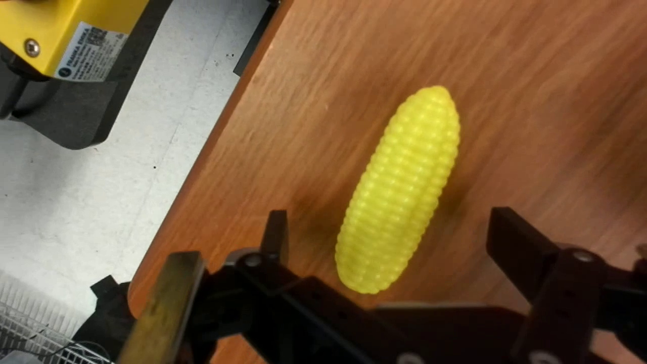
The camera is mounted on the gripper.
Q1. Which is the more faraway one, the corner screw located at x=32, y=47 or point x=109, y=341? Tell me briefly.
A1. point x=109, y=341

Q2. Camera-to-point x=15, y=146 range (mm)? Answer in a sentence.
A2. It's roughly 1016mm from the lens.

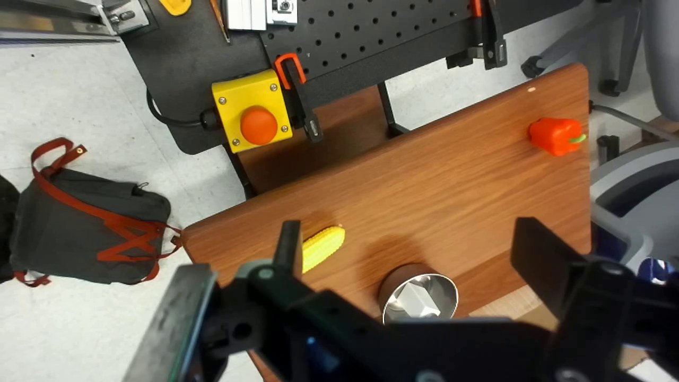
Q3. Which is the more faraway one, the maize located at x=322, y=248 or point x=386, y=317? Tell me briefly.
A3. point x=386, y=317

Q4. Camera-to-point x=630, y=84 range (mm)? Answer in a sentence.
A4. It's roughly 1550mm from the lens.

